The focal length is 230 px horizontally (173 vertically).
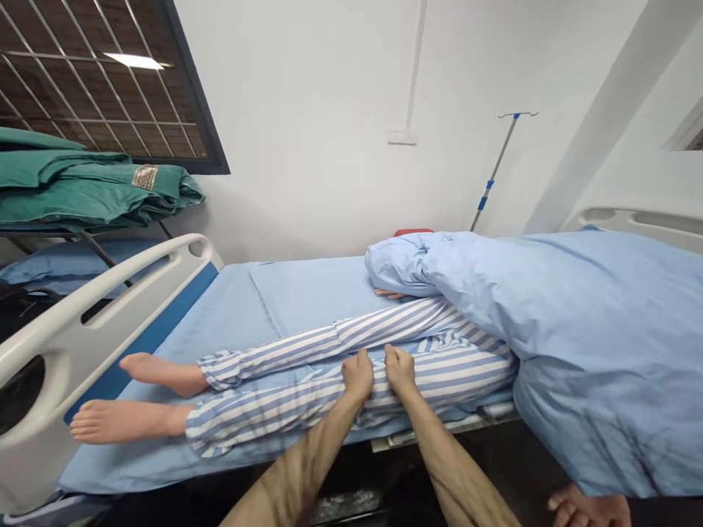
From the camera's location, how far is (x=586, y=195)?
1.220 metres

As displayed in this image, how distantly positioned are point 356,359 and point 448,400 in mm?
237

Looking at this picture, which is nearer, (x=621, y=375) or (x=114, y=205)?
(x=621, y=375)

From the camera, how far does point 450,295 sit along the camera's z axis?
59.0 cm

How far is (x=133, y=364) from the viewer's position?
48.4 cm

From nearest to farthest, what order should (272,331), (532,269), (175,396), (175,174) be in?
(532,269)
(175,396)
(272,331)
(175,174)

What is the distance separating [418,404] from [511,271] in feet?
1.328

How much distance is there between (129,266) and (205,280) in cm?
32.6

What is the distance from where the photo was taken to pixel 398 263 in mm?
758

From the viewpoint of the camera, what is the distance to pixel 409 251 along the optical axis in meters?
0.764

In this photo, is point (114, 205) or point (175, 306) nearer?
point (175, 306)

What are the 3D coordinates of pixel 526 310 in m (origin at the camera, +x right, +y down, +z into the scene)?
(0.337, 0.117, 0.407)

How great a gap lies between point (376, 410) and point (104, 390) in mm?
590

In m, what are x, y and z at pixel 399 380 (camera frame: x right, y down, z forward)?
(0.093, 0.290, 0.421)

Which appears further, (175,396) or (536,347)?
(175,396)

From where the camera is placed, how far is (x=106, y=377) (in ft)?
1.791

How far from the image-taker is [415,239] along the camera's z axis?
0.852m

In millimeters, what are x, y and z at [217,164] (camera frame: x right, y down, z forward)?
(-716, -708, 1309)

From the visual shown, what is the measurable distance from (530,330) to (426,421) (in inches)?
10.95

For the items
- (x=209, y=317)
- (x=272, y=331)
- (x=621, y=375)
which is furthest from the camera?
(x=209, y=317)

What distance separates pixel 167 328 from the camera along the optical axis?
0.752m

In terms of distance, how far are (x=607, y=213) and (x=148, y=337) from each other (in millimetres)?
2202

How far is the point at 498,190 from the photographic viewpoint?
135.6cm
